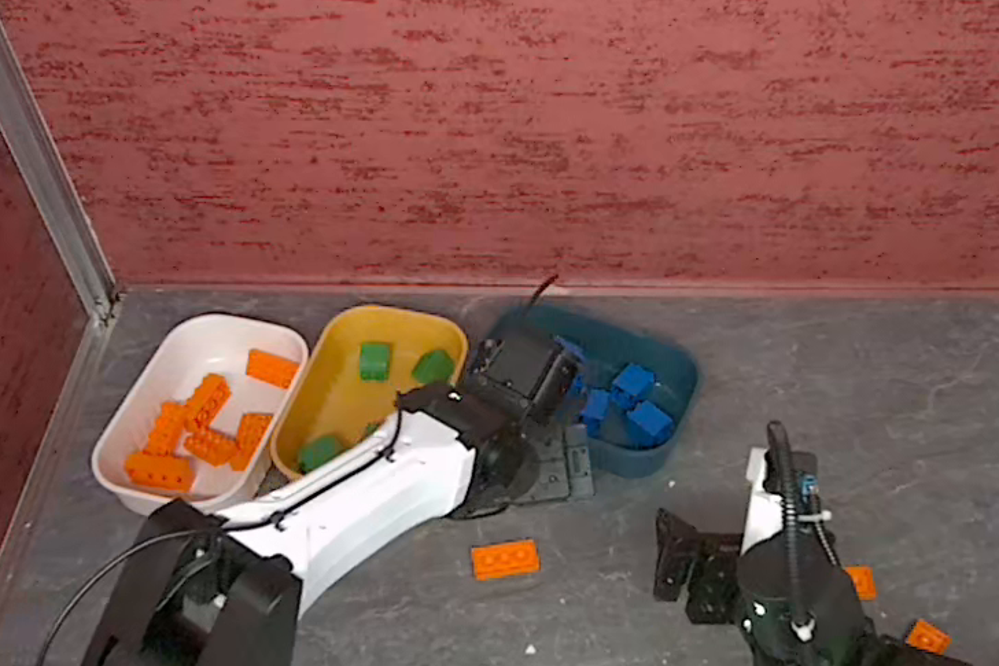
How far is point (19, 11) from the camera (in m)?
0.99
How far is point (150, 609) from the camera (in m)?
0.52
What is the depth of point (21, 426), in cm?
110.7
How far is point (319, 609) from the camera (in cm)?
97.1
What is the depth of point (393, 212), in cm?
117.8
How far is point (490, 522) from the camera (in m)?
1.03
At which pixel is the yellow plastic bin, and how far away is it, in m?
(353, 365), 1.162 m
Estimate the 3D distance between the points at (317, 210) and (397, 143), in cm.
14.9
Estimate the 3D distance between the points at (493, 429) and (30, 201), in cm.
74.6
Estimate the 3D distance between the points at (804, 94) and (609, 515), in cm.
48.6
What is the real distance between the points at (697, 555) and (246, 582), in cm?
36.9
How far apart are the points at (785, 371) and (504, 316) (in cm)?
33.8
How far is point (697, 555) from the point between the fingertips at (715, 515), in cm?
9.4
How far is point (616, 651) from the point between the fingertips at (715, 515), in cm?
19.2
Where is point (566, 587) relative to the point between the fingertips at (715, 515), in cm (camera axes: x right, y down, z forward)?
-12.1, 9.0, 15.0
